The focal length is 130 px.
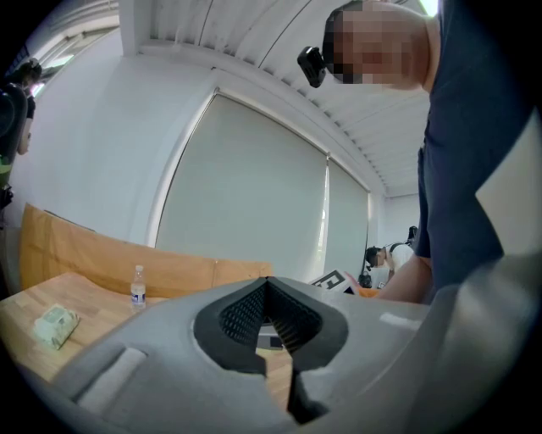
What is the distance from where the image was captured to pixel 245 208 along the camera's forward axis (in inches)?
44.16

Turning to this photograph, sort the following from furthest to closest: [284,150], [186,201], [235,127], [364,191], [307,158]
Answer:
[364,191], [307,158], [284,150], [235,127], [186,201]

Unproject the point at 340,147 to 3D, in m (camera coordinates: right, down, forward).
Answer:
(1.141, -1.136, 1.788)

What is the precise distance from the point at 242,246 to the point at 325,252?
3.775 feet

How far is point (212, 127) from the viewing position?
101.1 centimetres

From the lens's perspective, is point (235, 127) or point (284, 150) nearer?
point (235, 127)

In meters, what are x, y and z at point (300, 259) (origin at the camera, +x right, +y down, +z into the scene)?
(0.334, 0.498, 1.401)

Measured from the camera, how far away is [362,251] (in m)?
2.32

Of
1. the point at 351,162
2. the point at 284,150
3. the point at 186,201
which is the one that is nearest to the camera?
the point at 186,201

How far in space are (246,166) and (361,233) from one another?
2.54m

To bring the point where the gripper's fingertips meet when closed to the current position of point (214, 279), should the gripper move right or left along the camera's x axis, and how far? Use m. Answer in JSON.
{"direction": "left", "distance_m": 0.362}

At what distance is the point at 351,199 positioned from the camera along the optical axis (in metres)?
2.17

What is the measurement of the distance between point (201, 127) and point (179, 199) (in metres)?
0.71

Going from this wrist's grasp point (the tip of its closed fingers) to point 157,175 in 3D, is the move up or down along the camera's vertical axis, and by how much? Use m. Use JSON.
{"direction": "up", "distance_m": 0.306}

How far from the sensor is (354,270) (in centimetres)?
211.1

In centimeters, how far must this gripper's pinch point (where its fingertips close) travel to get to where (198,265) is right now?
76.1

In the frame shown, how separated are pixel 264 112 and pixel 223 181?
41.25 inches

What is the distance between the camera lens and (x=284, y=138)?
1.44 metres

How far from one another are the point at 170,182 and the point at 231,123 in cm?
84.0

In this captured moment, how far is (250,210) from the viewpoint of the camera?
1.15 m

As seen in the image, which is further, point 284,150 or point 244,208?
point 284,150

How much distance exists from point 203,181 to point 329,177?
1.73 metres

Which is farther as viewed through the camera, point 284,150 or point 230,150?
point 284,150

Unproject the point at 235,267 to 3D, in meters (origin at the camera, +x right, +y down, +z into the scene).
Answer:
(-0.240, 0.340, 0.800)

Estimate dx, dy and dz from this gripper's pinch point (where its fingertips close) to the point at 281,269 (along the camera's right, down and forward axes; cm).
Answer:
(10.1, 50.3, 115.4)

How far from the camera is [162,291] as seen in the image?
537 mm

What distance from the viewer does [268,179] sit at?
127.1 cm
